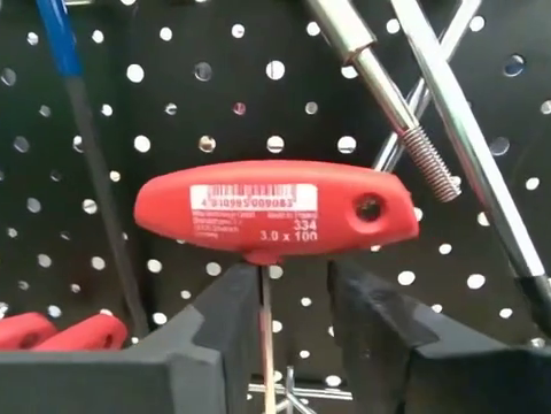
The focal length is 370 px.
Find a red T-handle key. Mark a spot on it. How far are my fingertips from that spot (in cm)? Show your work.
Where the fingertips would meet: at (294, 271), depth ≈ 10.9 cm
Red T-handle key: at (274, 216), depth ≈ 9.1 cm
Ahead = object depth - fingertip depth = 9.1 - 10.9 = -1.8 cm
Right of the fingertips ≈ -0.7 cm
Down from the fingertips ≈ -1.6 cm
Straight-line distance = √(ahead² + right² + down²) = √((-1.8)² + (-0.7)² + (-1.6)²) = 2.5 cm
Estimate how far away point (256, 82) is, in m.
0.128
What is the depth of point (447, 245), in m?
0.136
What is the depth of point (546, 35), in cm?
11.3
